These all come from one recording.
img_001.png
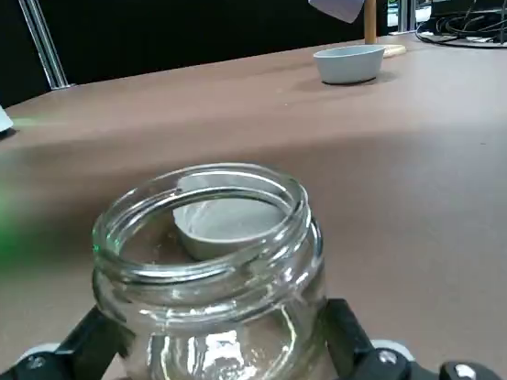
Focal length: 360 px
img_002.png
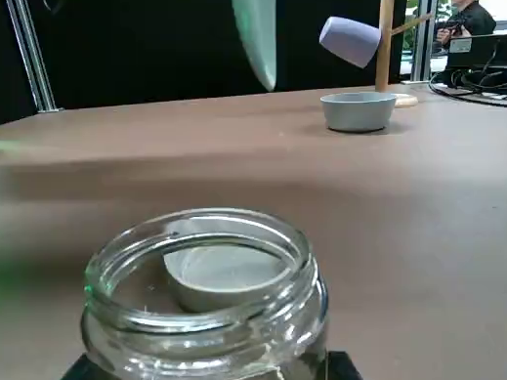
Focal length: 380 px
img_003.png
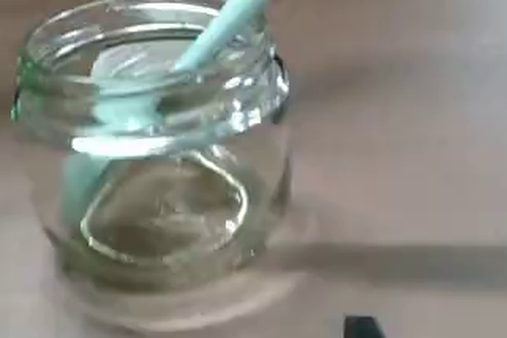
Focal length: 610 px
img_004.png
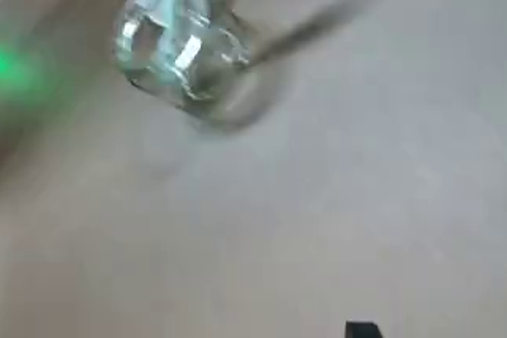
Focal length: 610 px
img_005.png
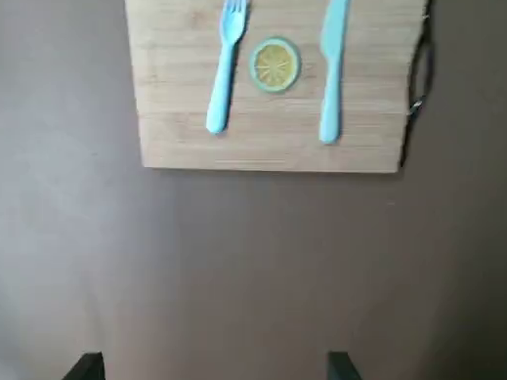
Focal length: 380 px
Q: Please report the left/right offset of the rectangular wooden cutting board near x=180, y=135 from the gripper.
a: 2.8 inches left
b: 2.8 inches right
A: a
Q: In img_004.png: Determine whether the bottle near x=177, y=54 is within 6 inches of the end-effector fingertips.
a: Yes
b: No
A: b
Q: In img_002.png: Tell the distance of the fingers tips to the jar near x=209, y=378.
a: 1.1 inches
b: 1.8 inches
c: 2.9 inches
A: b
